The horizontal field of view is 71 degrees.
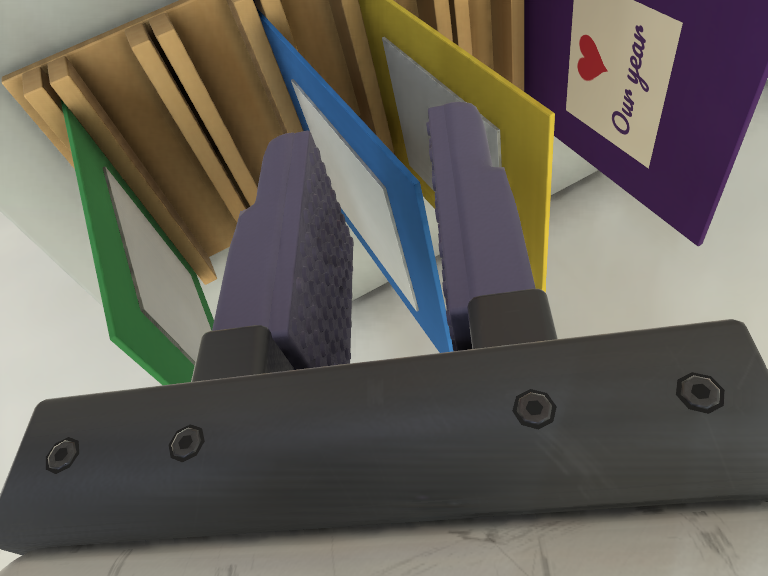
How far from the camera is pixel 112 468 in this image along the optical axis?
0.226 ft

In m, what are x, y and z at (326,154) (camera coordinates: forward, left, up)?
(0.241, 0.026, 0.059)

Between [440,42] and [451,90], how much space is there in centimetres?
1.8

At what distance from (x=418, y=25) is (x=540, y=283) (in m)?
0.11

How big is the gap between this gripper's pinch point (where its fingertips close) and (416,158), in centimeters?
15.1

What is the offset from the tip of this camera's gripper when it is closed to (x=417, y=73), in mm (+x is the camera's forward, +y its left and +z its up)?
(90, -13, 62)

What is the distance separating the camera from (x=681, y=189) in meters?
0.24

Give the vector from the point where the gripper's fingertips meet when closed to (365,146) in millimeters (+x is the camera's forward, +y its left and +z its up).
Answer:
(45, 6, 21)

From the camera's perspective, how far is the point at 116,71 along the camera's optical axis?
23.3 cm

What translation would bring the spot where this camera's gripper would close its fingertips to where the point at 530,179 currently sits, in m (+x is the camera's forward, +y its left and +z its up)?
(0.052, -0.049, 0.011)

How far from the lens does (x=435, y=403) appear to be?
0.07 meters

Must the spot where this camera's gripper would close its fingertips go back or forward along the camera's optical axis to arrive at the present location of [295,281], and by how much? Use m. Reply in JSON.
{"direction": "back", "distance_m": 0.037}

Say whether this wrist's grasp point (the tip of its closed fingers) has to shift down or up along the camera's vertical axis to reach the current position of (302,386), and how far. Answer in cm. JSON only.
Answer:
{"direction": "down", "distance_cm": 3.8}

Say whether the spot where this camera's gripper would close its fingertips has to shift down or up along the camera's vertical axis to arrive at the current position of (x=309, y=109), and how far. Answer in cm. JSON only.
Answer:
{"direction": "up", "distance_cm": 4.9}

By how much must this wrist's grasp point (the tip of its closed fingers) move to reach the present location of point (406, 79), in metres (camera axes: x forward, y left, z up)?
(0.104, -0.009, 0.065)

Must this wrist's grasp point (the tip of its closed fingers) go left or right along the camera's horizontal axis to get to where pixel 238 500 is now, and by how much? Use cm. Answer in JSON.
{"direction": "left", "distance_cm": 1.7}

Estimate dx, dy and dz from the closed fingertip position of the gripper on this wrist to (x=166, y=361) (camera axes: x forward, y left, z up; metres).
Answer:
(0.035, 0.066, -0.047)

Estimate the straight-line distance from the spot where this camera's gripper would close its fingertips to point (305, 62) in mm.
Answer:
94

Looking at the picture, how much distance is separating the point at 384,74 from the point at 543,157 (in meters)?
0.12

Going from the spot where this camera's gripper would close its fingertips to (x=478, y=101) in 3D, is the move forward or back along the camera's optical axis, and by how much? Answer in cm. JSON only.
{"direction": "forward", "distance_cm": 5.8}
